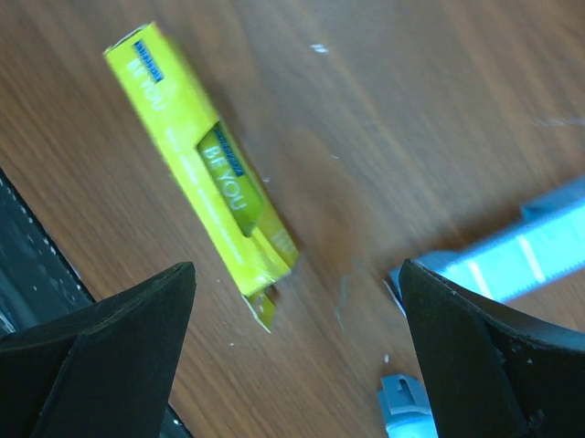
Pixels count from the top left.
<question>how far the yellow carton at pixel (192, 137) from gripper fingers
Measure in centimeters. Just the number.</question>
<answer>10.0</answer>
